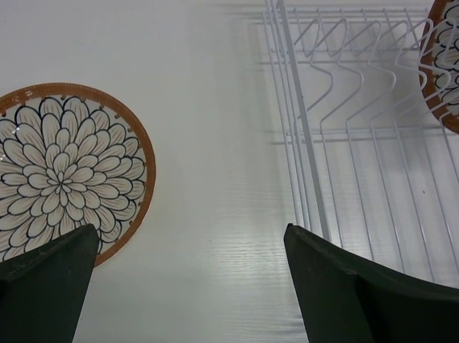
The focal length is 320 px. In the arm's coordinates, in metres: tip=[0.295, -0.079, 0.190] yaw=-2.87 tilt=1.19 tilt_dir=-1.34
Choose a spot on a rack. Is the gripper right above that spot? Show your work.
Rack: pixel (346, 121)
Where the gripper would land: (181, 268)
Offset right in the picture ≈ 0.198 m
Offset up in the picture ≈ 0.173 m
Picture right, in the arm's axes = (cos(yaw), sin(yaw)) = (cos(-2.87), sin(-2.87)) = (-0.963, -0.268)
Picture up, in the arm's axes = (-sin(yaw), cos(yaw)) = (0.268, -0.963)
Move = offset right × picture right + offset up × picture up = 0.198 × (-0.963, -0.268) + 0.173 × (0.268, -0.963) = (-0.144, -0.220) m
Goal = tip + move = (0.295, -0.079) + (-0.144, -0.220) = (0.151, -0.299) m
Distance to move = √((-0.144)² + (-0.220)²) = 0.263 m
Lined up (within 0.02 m)? 0.263 ≥ 0.02, so no
